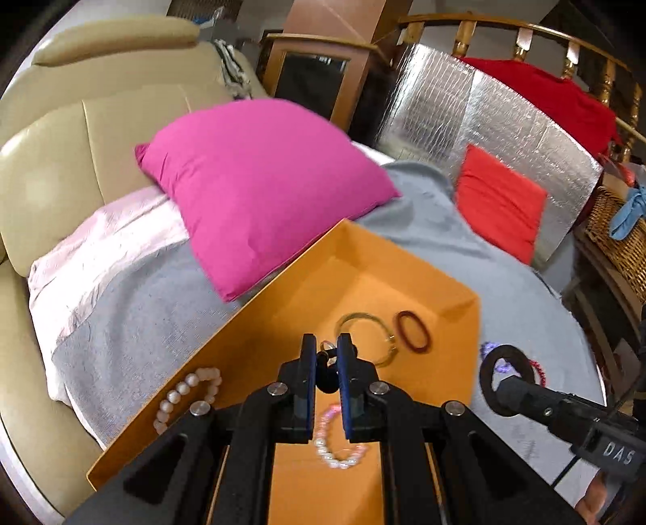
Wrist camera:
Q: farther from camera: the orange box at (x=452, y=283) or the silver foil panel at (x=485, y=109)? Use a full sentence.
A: Of the orange box at (x=452, y=283) and the silver foil panel at (x=485, y=109), the more remote from the camera is the silver foil panel.
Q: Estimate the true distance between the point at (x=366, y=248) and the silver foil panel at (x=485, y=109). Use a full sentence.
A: As the crow flies, the point at (x=366, y=248) to the silver foil panel at (x=485, y=109) is 92.8 cm.
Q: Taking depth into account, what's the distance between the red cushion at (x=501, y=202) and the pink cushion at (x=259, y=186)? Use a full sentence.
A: From the red cushion at (x=501, y=202) to the pink cushion at (x=259, y=186) it is 88.0 cm.
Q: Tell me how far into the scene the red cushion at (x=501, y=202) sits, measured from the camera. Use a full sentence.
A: The red cushion at (x=501, y=202) sits 71.3 cm from the camera.
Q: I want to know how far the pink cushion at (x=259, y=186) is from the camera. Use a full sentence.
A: The z-distance from the camera to the pink cushion at (x=259, y=186) is 26.1 cm.
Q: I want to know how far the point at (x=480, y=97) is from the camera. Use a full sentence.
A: The camera is separated from the point at (x=480, y=97) by 62.9 cm.
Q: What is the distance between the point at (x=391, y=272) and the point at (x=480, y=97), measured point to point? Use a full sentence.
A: The direct distance between the point at (x=391, y=272) and the point at (x=480, y=97) works out to 94.1 cm.
